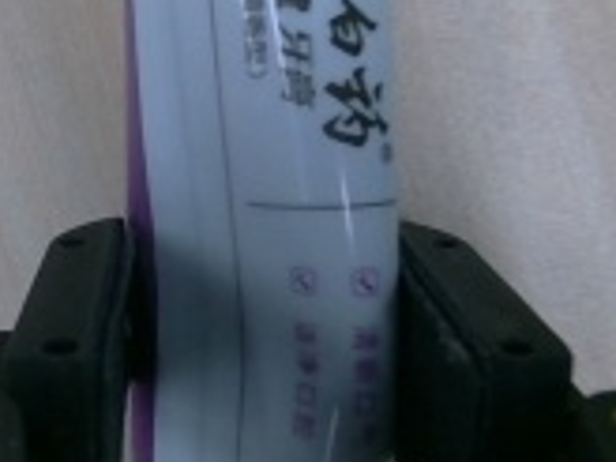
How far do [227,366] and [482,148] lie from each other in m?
0.046

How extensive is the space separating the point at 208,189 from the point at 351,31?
0.023 meters

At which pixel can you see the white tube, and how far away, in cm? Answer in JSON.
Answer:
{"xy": [268, 163], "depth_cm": 8.8}

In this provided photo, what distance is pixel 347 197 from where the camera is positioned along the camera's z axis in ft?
0.287

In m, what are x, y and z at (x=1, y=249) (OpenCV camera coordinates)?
(-0.045, 0.003, 0.116)

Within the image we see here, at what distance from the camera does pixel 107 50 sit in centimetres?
11.2

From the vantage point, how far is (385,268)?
86mm

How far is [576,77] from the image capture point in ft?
0.367

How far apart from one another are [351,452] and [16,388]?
0.112 ft

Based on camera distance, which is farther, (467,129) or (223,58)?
(467,129)

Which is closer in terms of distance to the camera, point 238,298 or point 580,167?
point 238,298

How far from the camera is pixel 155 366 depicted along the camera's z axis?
3.35 inches

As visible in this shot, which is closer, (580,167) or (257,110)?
(257,110)

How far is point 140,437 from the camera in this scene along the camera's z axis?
0.089 metres

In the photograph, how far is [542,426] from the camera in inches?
2.87

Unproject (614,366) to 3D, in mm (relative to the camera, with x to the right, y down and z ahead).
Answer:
(40, 18, 117)

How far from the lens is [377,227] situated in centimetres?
8.9

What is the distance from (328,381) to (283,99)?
29 millimetres
